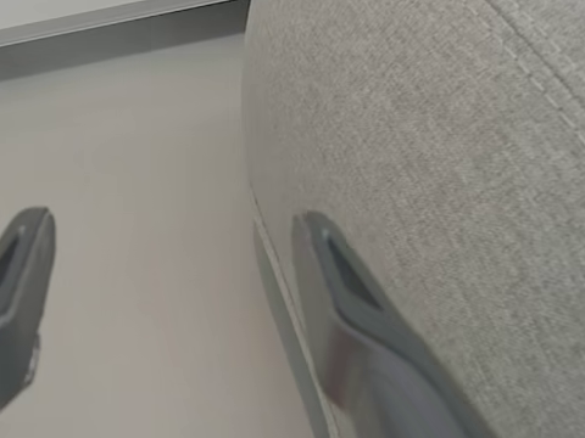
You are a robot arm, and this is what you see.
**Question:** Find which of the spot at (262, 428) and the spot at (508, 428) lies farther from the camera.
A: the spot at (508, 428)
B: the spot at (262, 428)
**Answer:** B

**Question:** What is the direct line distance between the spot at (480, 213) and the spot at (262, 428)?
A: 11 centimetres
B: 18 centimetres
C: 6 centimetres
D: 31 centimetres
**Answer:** D

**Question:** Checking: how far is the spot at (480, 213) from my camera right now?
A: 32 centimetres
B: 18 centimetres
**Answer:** B

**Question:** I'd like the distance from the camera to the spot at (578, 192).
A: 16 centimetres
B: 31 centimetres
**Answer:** A

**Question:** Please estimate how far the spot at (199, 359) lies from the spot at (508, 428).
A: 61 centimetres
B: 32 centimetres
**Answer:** B

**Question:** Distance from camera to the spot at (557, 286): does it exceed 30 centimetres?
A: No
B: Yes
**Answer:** A

